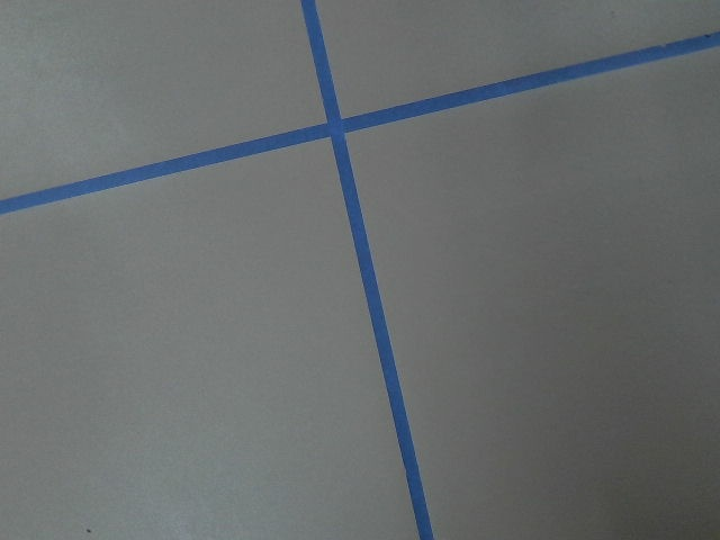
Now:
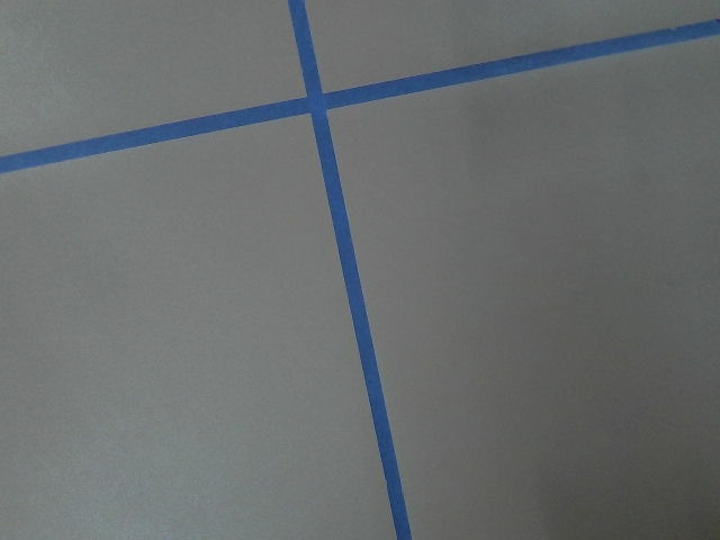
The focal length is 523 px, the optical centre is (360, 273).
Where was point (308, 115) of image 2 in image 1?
[329, 139]
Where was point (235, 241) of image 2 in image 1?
[266, 251]
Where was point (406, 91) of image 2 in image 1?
[415, 114]
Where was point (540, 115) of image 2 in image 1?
[539, 130]
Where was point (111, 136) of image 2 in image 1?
[159, 163]
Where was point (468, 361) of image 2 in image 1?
[479, 358]
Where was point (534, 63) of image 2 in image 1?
[532, 84]
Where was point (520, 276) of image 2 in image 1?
[525, 278]
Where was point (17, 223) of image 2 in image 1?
[80, 240]
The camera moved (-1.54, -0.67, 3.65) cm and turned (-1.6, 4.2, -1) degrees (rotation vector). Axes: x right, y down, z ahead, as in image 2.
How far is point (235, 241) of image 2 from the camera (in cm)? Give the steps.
Same point in image 1: (266, 251)
Lens distortion: small
Corrected for the turn = (266, 251) rotated by (1.6, -4.2, 1) degrees = (226, 234)
Shift in x = 226 - 235 = -9 px, too small to triangulate
Estimated depth ≈ 33.5 cm
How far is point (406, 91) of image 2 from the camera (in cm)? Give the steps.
Same point in image 1: (415, 114)
Lens distortion: small
Corrected for the turn = (415, 114) rotated by (1.6, -4.2, 1) degrees = (380, 99)
Shift in x = 380 - 406 = -26 px
Pixels from centre = 380 - 360 = 20 px
Depth = (focal length * move right - pixels from centre * move ahead) / shift = (523 * (-1.54) - 20 * 3.65) / (-26) = (-805.42 - 73) / (-26) = -878.42 / (-26) = 33.8 cm
